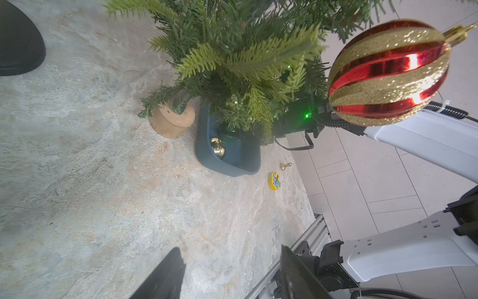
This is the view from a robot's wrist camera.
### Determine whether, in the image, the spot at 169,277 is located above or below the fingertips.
Below

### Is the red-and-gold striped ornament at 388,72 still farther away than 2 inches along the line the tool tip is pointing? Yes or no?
Yes

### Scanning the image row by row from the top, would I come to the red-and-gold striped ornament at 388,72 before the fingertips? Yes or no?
Yes

